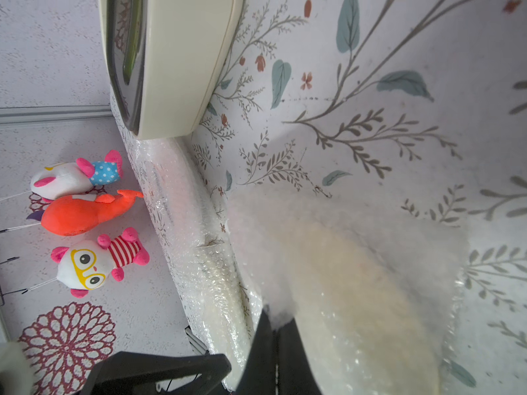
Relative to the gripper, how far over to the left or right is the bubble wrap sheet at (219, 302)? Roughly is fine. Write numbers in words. Eight centimetres left.
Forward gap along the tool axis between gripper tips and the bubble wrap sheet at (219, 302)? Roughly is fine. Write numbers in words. Fourteen centimetres.
